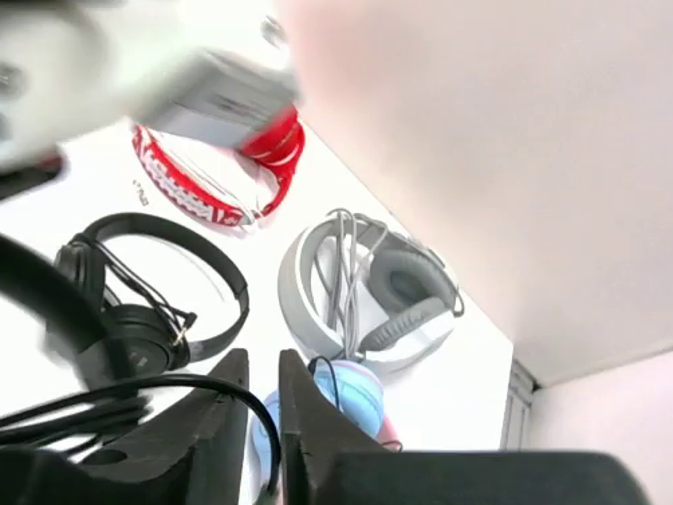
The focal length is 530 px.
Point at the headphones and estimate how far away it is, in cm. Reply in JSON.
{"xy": [153, 330], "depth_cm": 39.9}
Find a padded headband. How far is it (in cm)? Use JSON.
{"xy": [119, 224], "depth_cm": 47.7}
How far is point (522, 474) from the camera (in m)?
0.032
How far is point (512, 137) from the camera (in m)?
0.644
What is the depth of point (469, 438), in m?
0.676
